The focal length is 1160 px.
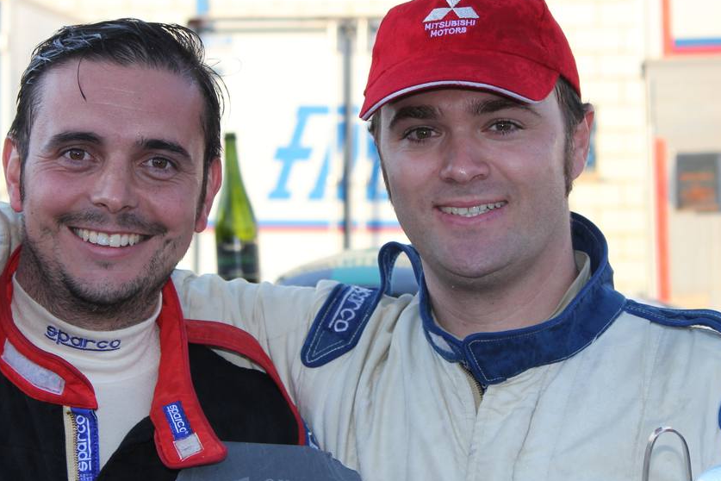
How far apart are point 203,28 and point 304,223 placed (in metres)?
1.29

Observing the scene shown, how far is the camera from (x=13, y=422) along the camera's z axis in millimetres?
2011

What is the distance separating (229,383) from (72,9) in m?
8.91

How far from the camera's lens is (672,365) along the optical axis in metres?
2.03

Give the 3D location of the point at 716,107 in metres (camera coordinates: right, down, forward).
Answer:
(1.76, -0.66, 5.76)

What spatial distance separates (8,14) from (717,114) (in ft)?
12.8

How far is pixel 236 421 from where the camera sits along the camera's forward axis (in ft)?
7.09

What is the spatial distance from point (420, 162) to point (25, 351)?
802mm

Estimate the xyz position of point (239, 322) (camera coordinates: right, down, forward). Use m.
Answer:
(-0.25, 0.17, 2.41)

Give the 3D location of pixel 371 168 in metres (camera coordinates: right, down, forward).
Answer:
(0.06, -0.41, 6.72)

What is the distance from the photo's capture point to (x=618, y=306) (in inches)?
84.7

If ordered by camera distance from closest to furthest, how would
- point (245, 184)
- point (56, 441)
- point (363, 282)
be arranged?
point (56, 441) → point (363, 282) → point (245, 184)

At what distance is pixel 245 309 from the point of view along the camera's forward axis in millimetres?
2434

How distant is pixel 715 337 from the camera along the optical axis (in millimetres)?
2075

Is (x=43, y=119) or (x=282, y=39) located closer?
(x=43, y=119)

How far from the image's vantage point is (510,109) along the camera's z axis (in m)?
2.18

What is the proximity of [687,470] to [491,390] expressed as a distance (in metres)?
0.39

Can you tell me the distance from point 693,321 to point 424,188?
55cm

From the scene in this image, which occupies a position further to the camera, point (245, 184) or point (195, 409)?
point (245, 184)

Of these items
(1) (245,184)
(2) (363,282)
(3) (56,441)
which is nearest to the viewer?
(3) (56,441)

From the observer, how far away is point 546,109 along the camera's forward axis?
221cm

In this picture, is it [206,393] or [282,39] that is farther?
[282,39]

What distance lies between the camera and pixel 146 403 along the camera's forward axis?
215 cm
